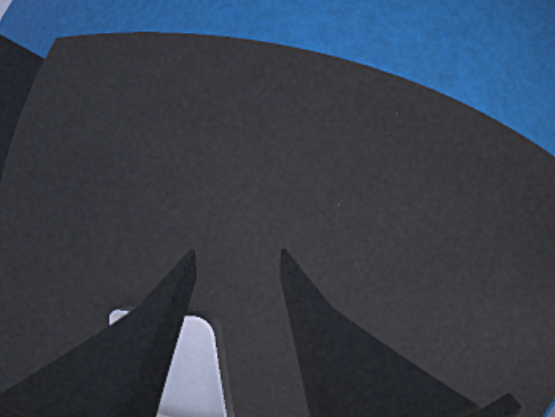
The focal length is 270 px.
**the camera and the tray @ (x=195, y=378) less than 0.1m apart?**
no

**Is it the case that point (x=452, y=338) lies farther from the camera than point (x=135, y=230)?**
no

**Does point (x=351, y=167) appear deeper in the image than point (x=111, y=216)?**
no

